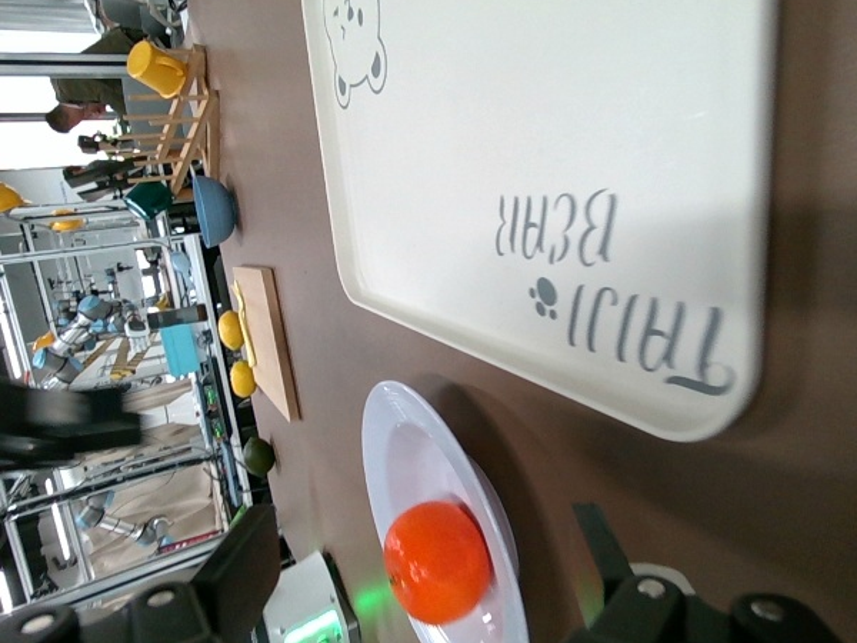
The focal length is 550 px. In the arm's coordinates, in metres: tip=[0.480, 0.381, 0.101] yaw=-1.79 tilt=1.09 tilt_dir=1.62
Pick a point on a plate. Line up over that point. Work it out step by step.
Plate: at (417, 463)
Where the gripper would land: (636, 434)
Gap right in the image ≈ -0.193 m
Gap up in the image ≈ -0.131 m
Image right, in the arm's axes = (cos(yaw), sin(yaw)) = (cos(-1.79), sin(-1.79)) = (-0.217, -0.976)
Image up, in the arm's axes = (-sin(yaw), cos(yaw)) = (0.976, -0.217)
Move = gap right × image right + gap up × image up = -0.193 × (-0.217, -0.976) + (-0.131) × (0.976, -0.217) = (-0.086, 0.217) m
Goal = tip + move = (0.480, 0.381) + (-0.086, 0.217) = (0.394, 0.598) m
Length of the move = √((-0.086)² + 0.217²) = 0.233 m
Already lined up (within 0.02 m)? 0.233 ≥ 0.02, so no
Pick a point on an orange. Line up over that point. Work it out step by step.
Orange: at (436, 555)
Where the gripper would land: (636, 434)
Gap right in the image ≈ -0.114 m
Gap up in the image ≈ -0.138 m
Image right, in the arm's axes = (cos(yaw), sin(yaw)) = (cos(-1.79), sin(-1.79)) = (-0.217, -0.976)
Image up, in the arm's axes = (-sin(yaw), cos(yaw)) = (0.976, -0.217)
Move = gap right × image right + gap up × image up = -0.114 × (-0.217, -0.976) + (-0.138) × (0.976, -0.217) = (-0.110, 0.141) m
Goal = tip + move = (0.480, 0.381) + (-0.110, 0.141) = (0.370, 0.522) m
Length of the move = √((-0.110)² + 0.141²) = 0.179 m
Already lined up (within 0.02 m)? 0.179 ≥ 0.02, so no
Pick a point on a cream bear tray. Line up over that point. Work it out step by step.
Cream bear tray: at (544, 137)
Where the gripper would land: (636, 434)
Gap right in the image ≈ -0.074 m
Gap up in the image ≈ 0.101 m
Image right, in the arm's axes = (cos(yaw), sin(yaw)) = (cos(-1.79), sin(-1.79)) = (-0.217, -0.976)
Image up, in the arm's axes = (-sin(yaw), cos(yaw)) = (0.976, -0.217)
Move = gap right × image right + gap up × image up = -0.074 × (-0.217, -0.976) + 0.101 × (0.976, -0.217) = (0.115, 0.050) m
Goal = tip + move = (0.480, 0.381) + (0.115, 0.050) = (0.595, 0.431) m
Length of the move = √(0.115² + 0.050²) = 0.125 m
Already lined up (within 0.02 m)? 0.125 ≥ 0.02, so no
